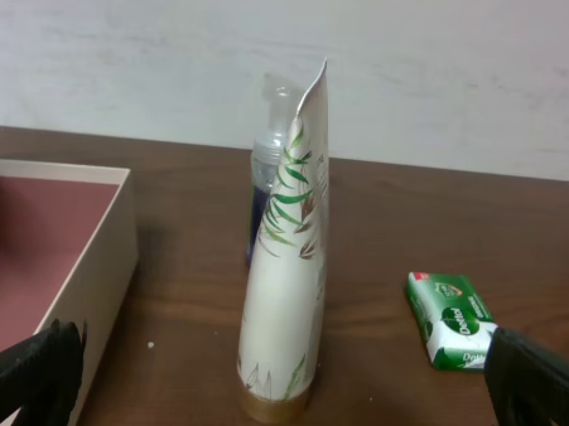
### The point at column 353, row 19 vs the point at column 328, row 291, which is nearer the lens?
the point at column 328, row 291

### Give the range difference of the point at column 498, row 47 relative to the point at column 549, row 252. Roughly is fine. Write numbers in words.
seven centimetres

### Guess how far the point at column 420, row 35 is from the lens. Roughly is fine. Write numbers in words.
fifty-three centimetres

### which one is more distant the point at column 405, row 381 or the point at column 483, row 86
the point at column 483, row 86

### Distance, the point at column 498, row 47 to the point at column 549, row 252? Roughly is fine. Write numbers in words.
twenty-eight centimetres

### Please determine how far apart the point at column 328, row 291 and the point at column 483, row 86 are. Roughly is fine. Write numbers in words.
forty centimetres

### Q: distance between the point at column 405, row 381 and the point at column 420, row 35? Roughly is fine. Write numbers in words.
forty-three centimetres

